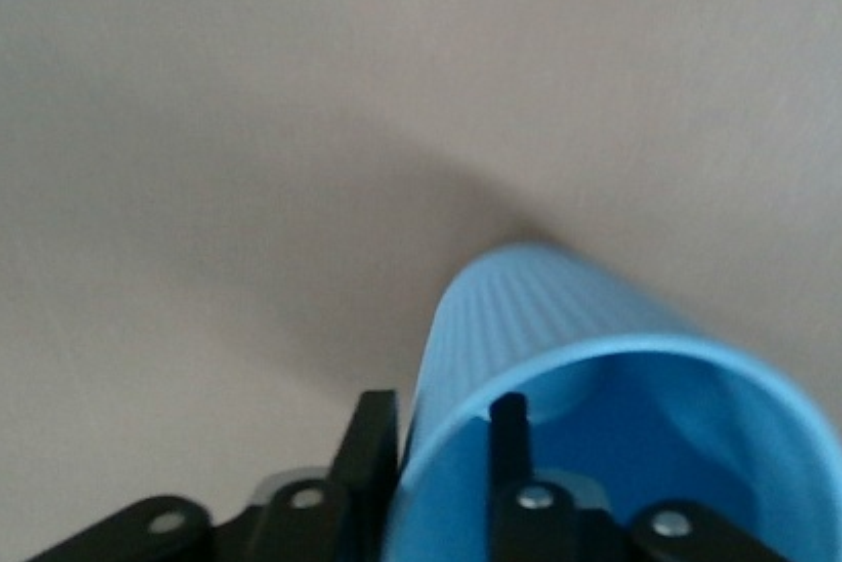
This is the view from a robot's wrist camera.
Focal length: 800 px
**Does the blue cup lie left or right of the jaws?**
Right.

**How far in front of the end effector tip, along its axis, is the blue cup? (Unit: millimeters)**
60 millimetres.

